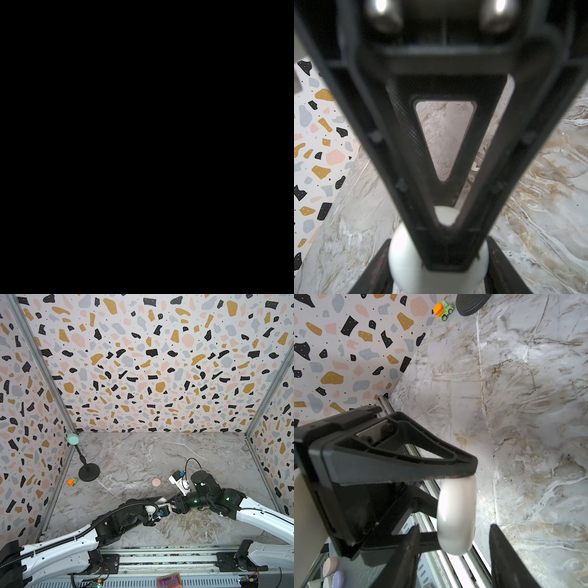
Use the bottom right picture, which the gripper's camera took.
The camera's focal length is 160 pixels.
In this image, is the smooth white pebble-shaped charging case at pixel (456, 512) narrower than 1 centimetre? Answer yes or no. no
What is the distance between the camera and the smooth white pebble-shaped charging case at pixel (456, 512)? 3.5 inches
